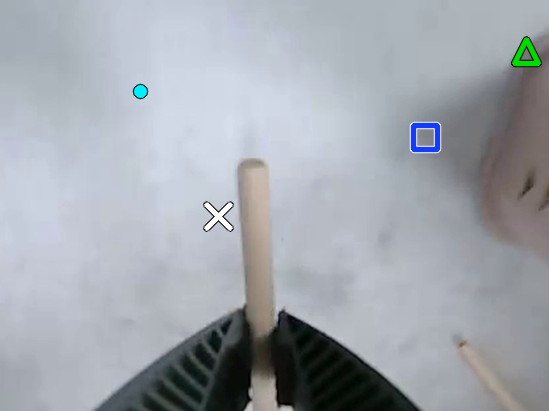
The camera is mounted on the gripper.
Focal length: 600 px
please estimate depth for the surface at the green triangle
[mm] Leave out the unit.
183
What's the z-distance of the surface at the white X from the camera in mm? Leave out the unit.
200
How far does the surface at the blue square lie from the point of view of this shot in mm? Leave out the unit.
191
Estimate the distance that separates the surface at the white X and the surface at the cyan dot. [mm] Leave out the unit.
47
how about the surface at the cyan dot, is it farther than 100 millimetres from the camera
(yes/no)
Yes
